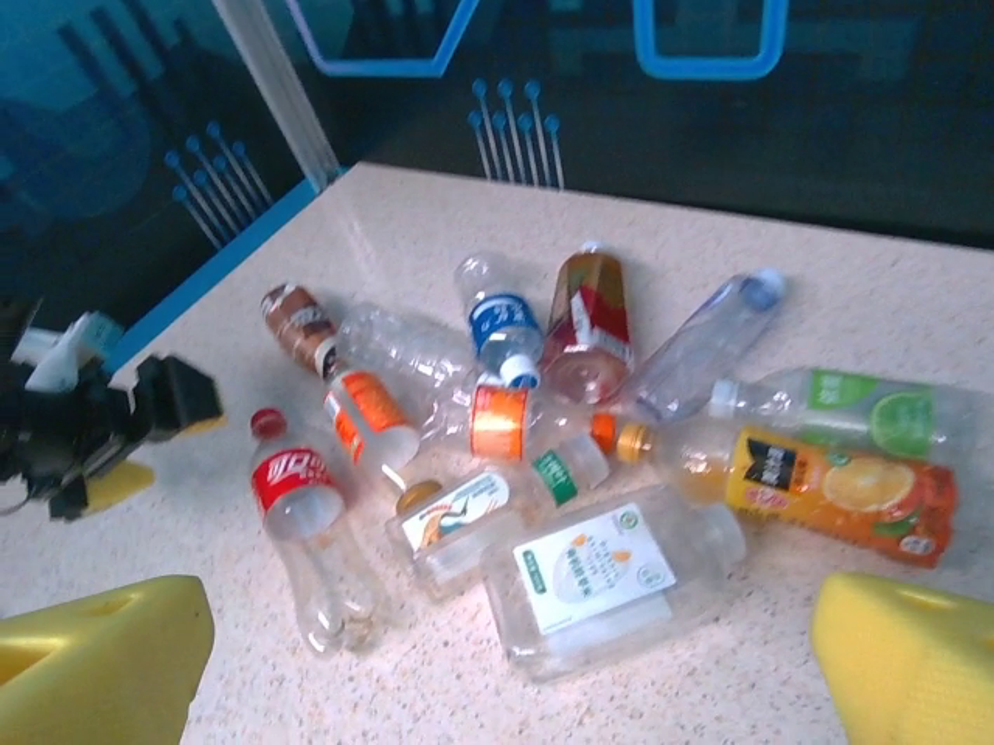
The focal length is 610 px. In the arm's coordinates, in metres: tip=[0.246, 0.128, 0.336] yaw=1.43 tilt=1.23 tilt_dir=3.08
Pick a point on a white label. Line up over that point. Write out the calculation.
White label: pixel (584, 570)
Where the gripper would land: below the image
Error right in the image ~ -0.010 m
Error up in the image ~ 0.135 m
Image right, in the arm's axes = (cos(yaw), sin(yaw)) = (cos(1.43), sin(1.43)) = (0.140, 0.990)
Image up, in the arm's axes = (-sin(yaw), cos(yaw)) = (-0.990, 0.140)
Move = error right * image right + error up * image up = -0.010 * (0.140, 0.990) + 0.135 * (-0.990, 0.140) = (-0.135, 0.009) m
Target = tip + move = (0.246, 0.128) + (-0.135, 0.009) = (0.111, 0.137) m
Distance to move = sqrt((-0.135)**2 + 0.009**2) = 0.135 m
Lined up before the move (within 0.02 m)? 0.135 >= 0.02, so no
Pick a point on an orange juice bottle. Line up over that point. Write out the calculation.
Orange juice bottle: pixel (892, 505)
Where the gripper would land: below the image
Error right in the image ~ 0.173 m
Error up in the image ~ 0.149 m
Image right, in the arm's axes = (cos(yaw), sin(yaw)) = (cos(1.43), sin(1.43)) = (0.140, 0.990)
Image up, in the arm's axes = (-sin(yaw), cos(yaw)) = (-0.990, 0.140)
Move = error right * image right + error up * image up = 0.173 * (0.140, 0.990) + 0.149 * (-0.990, 0.140) = (-0.123, 0.192) m
Target = tip + move = (0.246, 0.128) + (-0.123, 0.192) = (0.123, 0.320) m
Distance to move = sqrt((-0.123)**2 + 0.192**2) = 0.228 m
Lined up before the move (within 0.02 m)? 0.228 >= 0.02, so no
